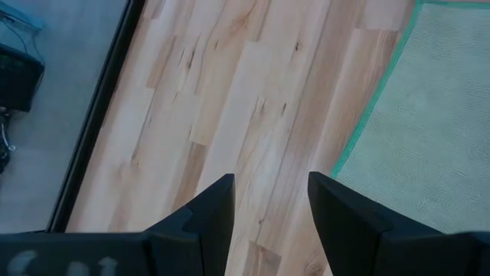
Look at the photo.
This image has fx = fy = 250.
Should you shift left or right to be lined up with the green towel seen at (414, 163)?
right

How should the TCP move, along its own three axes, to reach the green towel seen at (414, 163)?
14.3 cm right, 4.2 cm down, 10.9 cm forward

